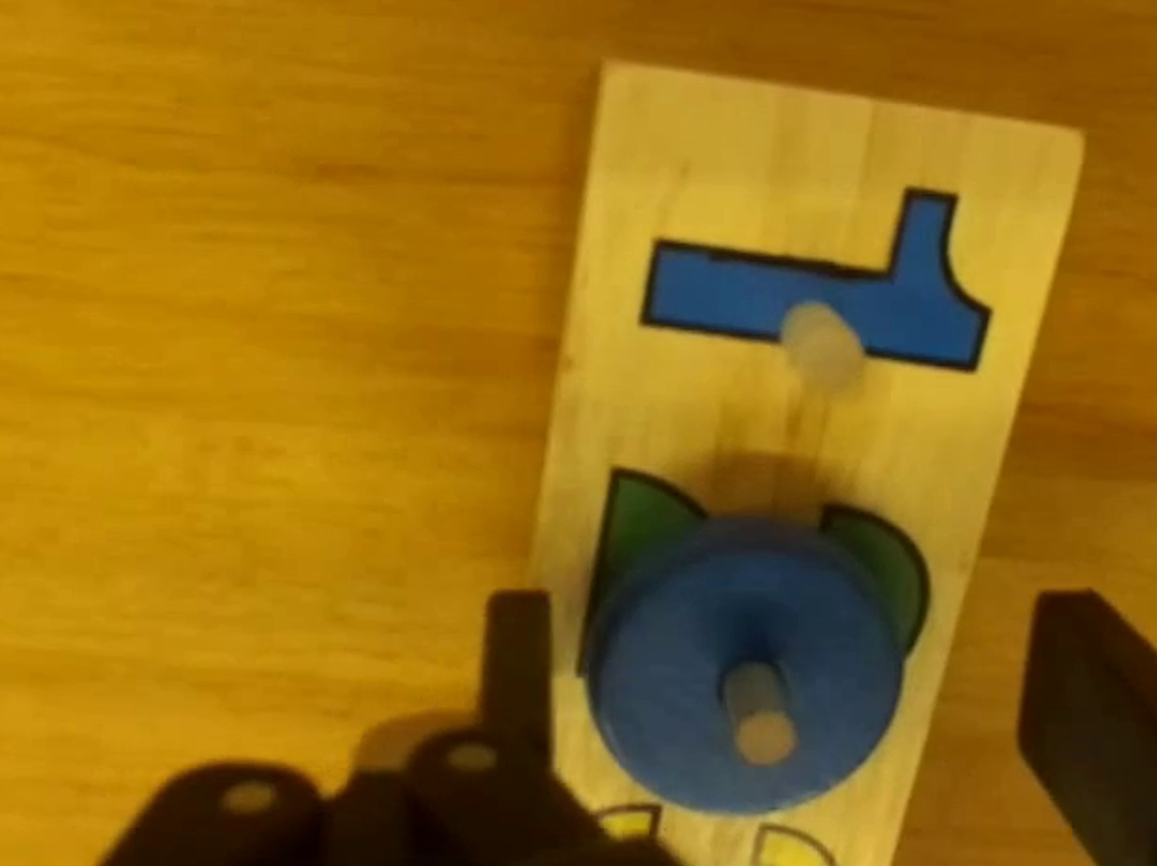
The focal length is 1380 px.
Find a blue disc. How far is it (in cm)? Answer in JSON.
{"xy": [748, 593], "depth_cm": 16.0}
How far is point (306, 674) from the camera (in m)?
0.19
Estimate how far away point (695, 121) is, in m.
0.16
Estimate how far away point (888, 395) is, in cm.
16.8
